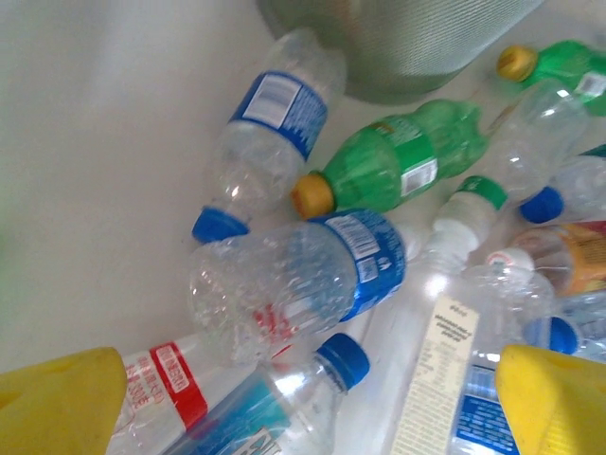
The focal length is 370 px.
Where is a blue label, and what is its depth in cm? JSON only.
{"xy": [280, 103], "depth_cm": 22.4}
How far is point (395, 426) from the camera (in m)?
0.201
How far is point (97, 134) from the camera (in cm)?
24.0
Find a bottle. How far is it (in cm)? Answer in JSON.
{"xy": [256, 165], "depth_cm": 21.9}
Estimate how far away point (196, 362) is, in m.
0.190
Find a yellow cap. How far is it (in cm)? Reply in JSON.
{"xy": [516, 65], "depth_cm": 34.2}
